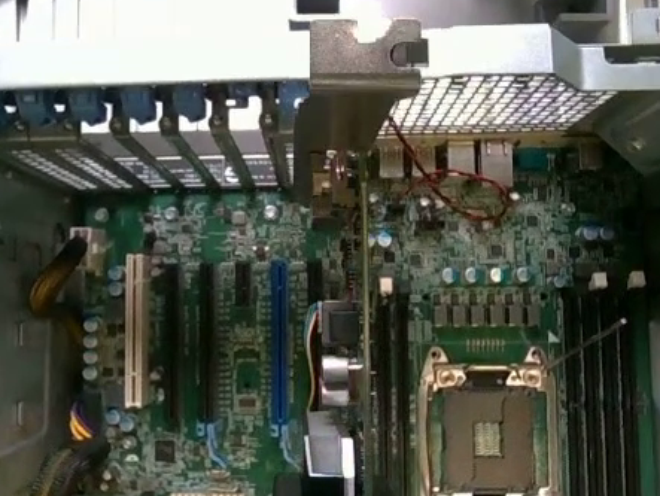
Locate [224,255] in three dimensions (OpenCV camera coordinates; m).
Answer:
(-0.062, 0.004, 0.340)

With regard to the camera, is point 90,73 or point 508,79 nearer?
point 90,73

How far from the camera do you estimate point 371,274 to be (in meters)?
0.34

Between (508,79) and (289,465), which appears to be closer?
(508,79)

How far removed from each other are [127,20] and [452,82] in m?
0.23

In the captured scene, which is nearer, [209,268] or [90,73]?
[90,73]

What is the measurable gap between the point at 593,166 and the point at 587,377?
0.381ft

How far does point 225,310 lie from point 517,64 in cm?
20.8

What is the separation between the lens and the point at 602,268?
0.34 metres

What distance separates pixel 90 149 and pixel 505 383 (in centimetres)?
25.0

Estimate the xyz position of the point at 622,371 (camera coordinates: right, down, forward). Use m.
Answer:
(0.162, 0.069, 0.335)

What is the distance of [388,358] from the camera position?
1.091 feet

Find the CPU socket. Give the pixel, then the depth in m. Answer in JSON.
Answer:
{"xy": [487, 426], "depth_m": 0.331}

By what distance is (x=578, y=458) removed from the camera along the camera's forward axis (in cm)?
33.0

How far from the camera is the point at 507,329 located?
0.34m

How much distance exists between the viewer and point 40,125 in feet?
0.76

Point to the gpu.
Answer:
(364, 295)

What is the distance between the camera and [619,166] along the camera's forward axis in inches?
13.38

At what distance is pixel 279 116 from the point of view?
0.772 ft
